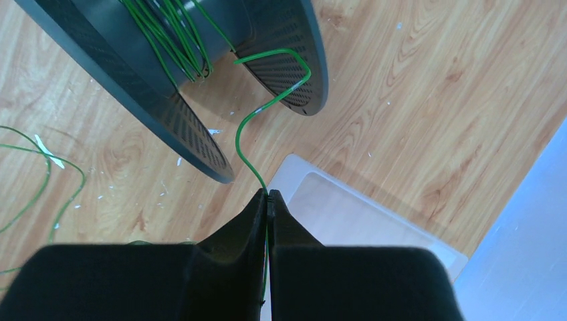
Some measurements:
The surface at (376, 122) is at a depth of 34.1 cm.
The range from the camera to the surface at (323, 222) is 36.1 cm.
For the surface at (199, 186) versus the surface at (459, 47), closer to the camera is the surface at (199, 186).
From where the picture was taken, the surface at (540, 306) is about 39.6 cm away.
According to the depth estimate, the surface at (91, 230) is 27.7 cm from the camera.
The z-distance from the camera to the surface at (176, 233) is 30.6 cm.
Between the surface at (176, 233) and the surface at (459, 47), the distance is 39.3 cm.
